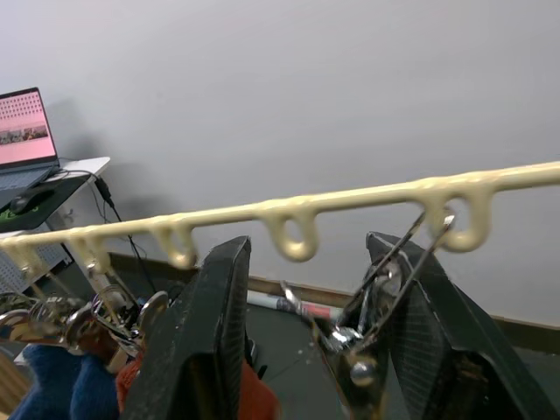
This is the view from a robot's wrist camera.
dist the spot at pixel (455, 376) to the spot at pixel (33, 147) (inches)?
Between the spot at pixel (455, 376) and the spot at pixel (33, 147), the distance is 49.3 inches.
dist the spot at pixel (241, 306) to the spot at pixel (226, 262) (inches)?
Between the spot at pixel (241, 306) and the spot at pixel (226, 262), the distance is 0.4 inches.
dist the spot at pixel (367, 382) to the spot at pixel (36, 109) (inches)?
Between the spot at pixel (367, 382) and the spot at pixel (36, 109), the distance is 46.2 inches.
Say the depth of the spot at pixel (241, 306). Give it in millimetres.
The camera is separated from the spot at pixel (241, 306) by 81 millimetres.
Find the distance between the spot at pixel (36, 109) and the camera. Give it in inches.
From the viewpoint of this photo, the spot at pixel (36, 109) is 37.9 inches away.
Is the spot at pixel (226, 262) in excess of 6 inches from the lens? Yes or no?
no
